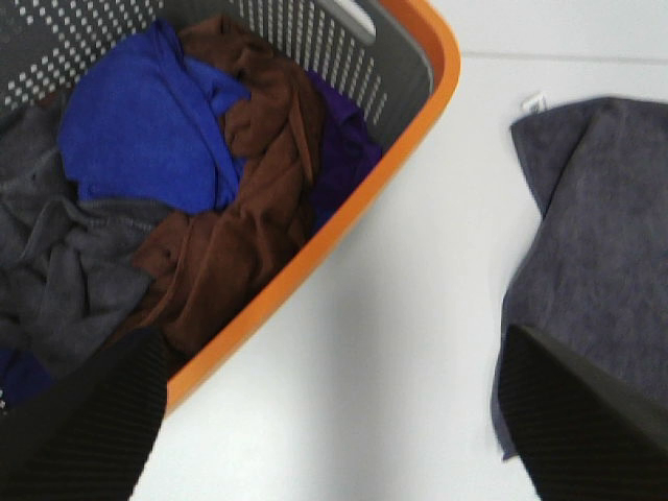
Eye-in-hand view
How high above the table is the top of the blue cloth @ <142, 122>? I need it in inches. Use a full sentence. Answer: The top of the blue cloth @ <142, 122> is 3.3 inches above the table.
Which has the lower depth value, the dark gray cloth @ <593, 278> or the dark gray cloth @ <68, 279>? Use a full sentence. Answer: Between the dark gray cloth @ <593, 278> and the dark gray cloth @ <68, 279>, the one more in the foreground is the dark gray cloth @ <68, 279>.
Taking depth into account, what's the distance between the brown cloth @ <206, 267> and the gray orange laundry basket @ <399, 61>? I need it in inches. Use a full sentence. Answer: Measured point to point, the brown cloth @ <206, 267> and the gray orange laundry basket @ <399, 61> are 7.5 inches apart.
